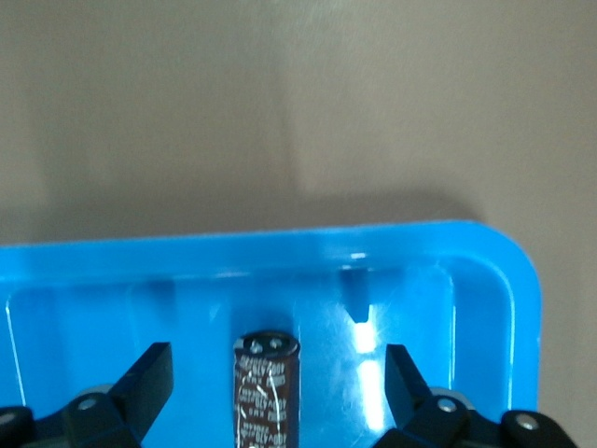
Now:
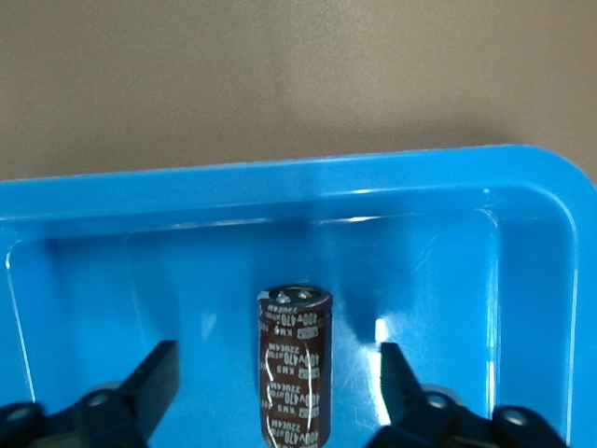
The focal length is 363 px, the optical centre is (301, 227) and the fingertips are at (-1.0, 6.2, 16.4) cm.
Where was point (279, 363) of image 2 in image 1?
[251, 406]
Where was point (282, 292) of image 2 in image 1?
[255, 340]
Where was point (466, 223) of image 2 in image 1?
[424, 280]
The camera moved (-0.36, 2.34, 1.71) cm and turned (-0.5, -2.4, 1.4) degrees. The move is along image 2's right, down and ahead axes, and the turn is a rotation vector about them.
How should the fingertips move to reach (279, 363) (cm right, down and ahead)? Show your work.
Same point in image 1: (251, 406)
Lens distortion: small
Without the rotation = (251, 406) rotated by (0.5, 2.4, -1.4) degrees = (271, 402)
Disparity in y = 402 - 363 = 39 px
Pixels from centre = 402 - 227 = 175 px
Depth = (focal length · move down - pixels from centre · move ahead) / disparity = (363 · 2.34 - 175 · 1.71) / 39 = (849.42 - 299.25) / 39 = 550.17 / 39 = 14.1 cm
Right of the camera = (x - centre x) · depth / focal length = (279 - 301) · 14.1 / 363 = -0.9 cm
Down from the camera = (y - centre y) · depth / focal length = (363 - 227) · 14.1 / 363 = 5.3 cm
Offset = (right, down, depth) - fingertips = (-0.9, 5.3, 14.1) - (-1.0, 6.2, 16.4) = (0.1, -0.9, -2.3) cm
Would the fingertips close on that exact spot? maybe
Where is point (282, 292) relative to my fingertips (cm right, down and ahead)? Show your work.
Same point in image 1: (255, 340)
Lens distortion: small
Without the rotation = (255, 340) rotated by (0.5, 2.4, -1.4) degrees = (273, 337)
Disparity in y = 337 - 292 = 45 px
Pixels from centre = 337 - 227 = 110 px
Depth = (focal length · move down - pixels from centre · move ahead) / disparity = (363 · 2.34 - 110 · 1.71) / 45 = (849.42 - 188.1) / 45 = 661.32 / 45 = 14.7 cm
Right of the camera = (x - centre x) · depth / focal length = (282 - 301) · 14.7 / 363 = -0.8 cm
Down from the camera = (y - centre y) · depth / focal length = (292 - 227) · 14.7 / 363 = 2.6 cm
Offset = (right, down, depth) - fingertips = (-0.8, 2.6, 14.7) - (-1.0, 6.2, 16.4) = (0.2, -3.6, -1.7) cm
Would the fingertips close on that exact spot? no
